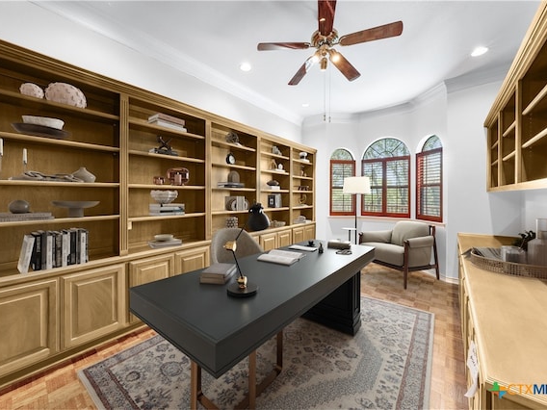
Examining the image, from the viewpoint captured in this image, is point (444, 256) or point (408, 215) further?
point (408, 215)

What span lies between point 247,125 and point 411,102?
309 centimetres

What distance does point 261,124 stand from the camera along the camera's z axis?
4474 mm

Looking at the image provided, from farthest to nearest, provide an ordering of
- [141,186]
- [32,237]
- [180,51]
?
[180,51] → [141,186] → [32,237]

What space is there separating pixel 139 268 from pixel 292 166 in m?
3.16

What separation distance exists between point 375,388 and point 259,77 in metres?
3.73

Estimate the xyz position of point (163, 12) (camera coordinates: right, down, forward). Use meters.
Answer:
(-1.04, -1.81, 2.29)

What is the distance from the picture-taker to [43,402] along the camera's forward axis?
155 cm

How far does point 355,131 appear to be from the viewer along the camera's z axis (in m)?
5.41

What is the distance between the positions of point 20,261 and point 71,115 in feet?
4.26

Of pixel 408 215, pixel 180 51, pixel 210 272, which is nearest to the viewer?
pixel 210 272

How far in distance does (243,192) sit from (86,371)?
2766mm

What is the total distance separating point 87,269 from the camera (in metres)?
2.01

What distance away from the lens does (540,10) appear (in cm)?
127

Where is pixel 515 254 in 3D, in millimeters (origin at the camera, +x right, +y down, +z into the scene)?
(1790, 367, 1910)

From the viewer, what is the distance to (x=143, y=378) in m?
1.77

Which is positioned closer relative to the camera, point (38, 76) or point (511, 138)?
point (38, 76)

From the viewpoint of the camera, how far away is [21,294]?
169 centimetres

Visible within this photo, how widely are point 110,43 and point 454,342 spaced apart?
4.38 m

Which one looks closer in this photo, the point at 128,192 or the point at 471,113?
the point at 128,192

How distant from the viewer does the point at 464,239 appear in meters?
3.25

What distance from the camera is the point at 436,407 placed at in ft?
5.25

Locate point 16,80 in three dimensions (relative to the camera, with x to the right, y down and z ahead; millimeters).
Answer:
(-2054, -997, 1894)
